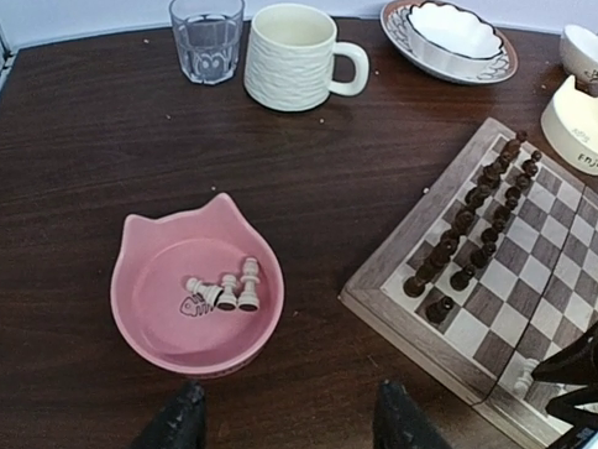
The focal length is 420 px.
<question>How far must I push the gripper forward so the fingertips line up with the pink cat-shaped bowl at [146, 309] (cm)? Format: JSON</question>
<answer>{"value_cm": 17.1}</answer>
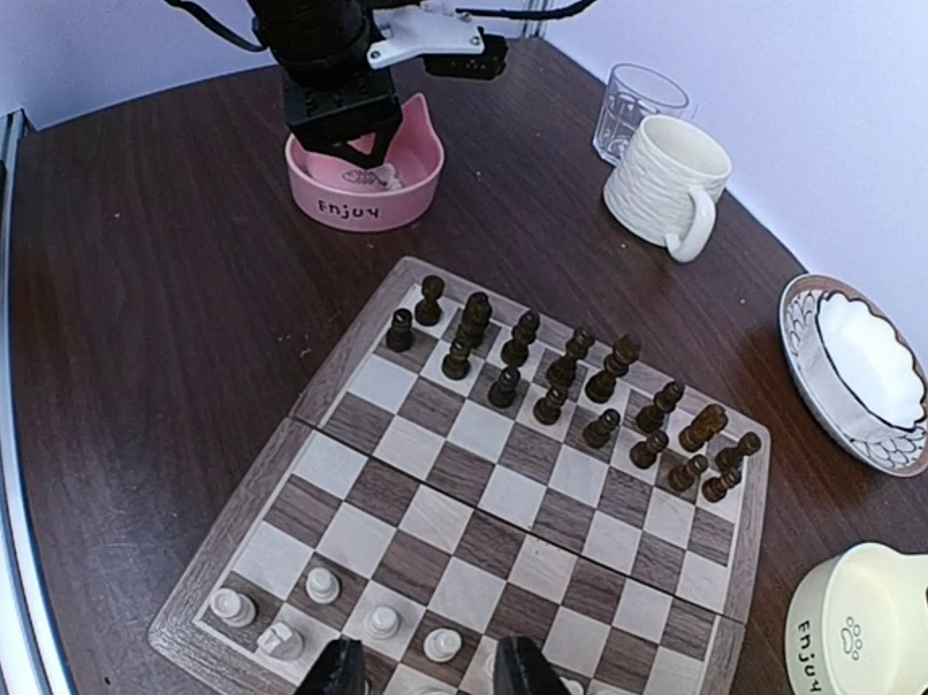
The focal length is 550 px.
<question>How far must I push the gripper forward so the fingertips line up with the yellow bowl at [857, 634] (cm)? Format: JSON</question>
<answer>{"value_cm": 10.9}</answer>
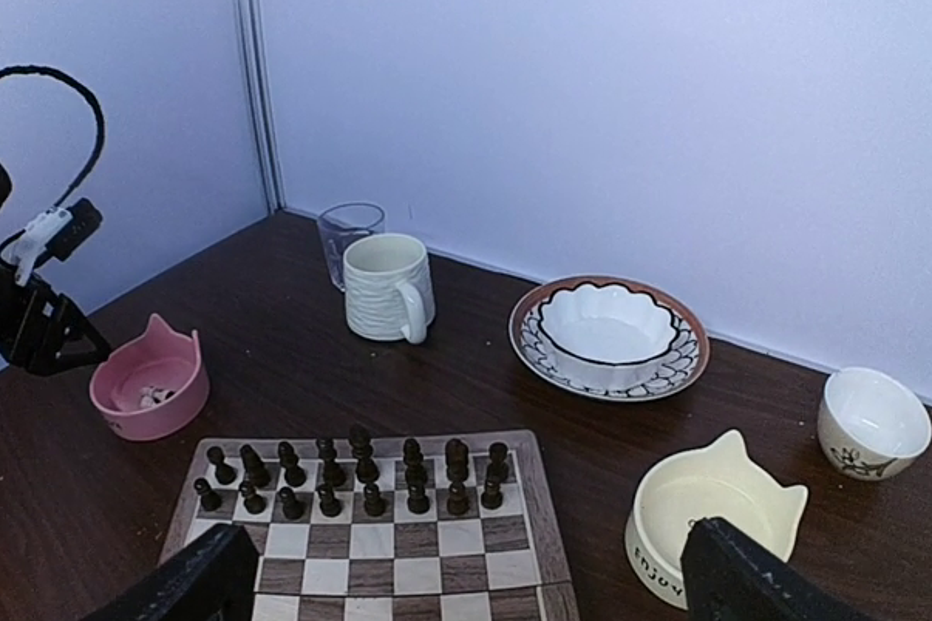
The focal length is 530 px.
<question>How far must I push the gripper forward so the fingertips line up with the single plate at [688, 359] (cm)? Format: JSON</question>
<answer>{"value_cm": 33.9}</answer>
